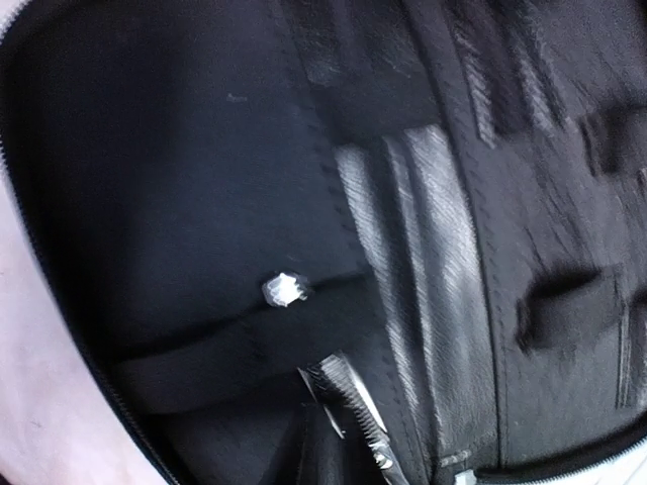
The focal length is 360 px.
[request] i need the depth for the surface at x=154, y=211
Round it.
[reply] About 10 cm
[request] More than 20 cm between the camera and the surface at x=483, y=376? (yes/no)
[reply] No
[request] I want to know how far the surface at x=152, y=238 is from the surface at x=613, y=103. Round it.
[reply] About 17 cm
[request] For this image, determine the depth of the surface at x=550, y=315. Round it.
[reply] About 11 cm
